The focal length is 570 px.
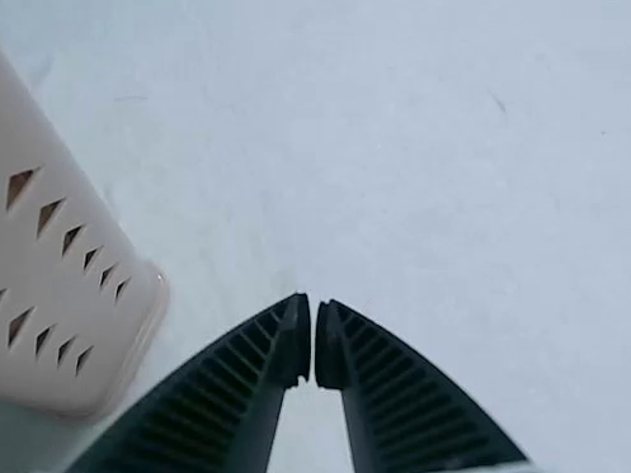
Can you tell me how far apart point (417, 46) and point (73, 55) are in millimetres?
183

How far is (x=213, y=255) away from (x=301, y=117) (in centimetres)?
8.7

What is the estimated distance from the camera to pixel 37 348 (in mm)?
166

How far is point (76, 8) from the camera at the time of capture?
321 mm

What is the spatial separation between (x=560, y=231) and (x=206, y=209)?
0.567 feet

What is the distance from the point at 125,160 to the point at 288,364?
194mm

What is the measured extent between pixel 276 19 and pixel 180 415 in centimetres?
27.3

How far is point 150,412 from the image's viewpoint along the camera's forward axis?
0.311 ft

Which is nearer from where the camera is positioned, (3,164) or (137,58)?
(3,164)

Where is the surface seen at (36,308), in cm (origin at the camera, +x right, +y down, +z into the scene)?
(-7.4, 1.9, 15.7)

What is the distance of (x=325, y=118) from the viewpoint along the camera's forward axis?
298 mm

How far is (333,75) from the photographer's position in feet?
1.014

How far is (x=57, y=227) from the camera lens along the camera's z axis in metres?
0.153

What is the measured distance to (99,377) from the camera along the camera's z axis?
0.217 meters

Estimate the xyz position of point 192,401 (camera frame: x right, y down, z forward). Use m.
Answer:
(-0.021, 0.028, 0.098)

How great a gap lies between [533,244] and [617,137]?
0.268 feet

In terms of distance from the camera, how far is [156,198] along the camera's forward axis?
27.8cm

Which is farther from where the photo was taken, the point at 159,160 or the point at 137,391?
the point at 159,160

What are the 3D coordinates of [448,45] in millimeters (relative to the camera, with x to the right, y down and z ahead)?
(75, -107, 319)

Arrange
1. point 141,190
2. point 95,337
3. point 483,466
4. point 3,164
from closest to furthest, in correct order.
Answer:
point 483,466
point 3,164
point 95,337
point 141,190

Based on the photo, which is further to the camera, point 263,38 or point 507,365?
point 263,38

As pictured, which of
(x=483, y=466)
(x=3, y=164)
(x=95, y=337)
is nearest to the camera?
(x=483, y=466)

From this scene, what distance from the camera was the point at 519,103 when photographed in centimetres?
30.5
